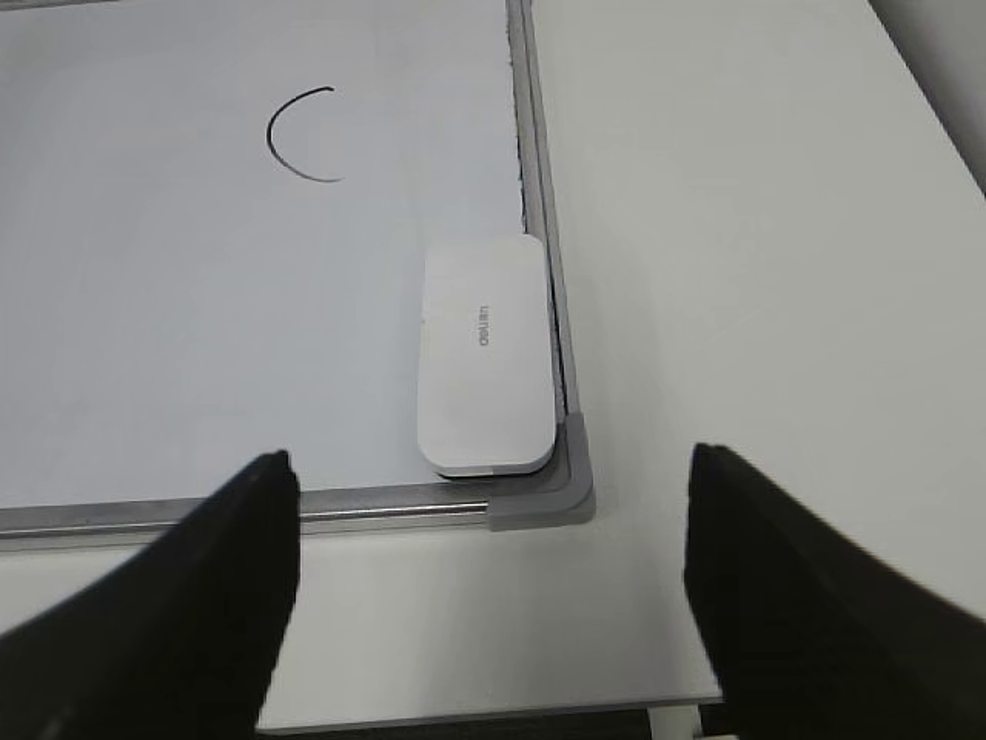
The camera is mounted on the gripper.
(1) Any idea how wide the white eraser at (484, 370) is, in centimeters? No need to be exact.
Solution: 6 centimeters
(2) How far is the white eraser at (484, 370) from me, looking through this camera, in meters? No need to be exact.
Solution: 0.34 meters
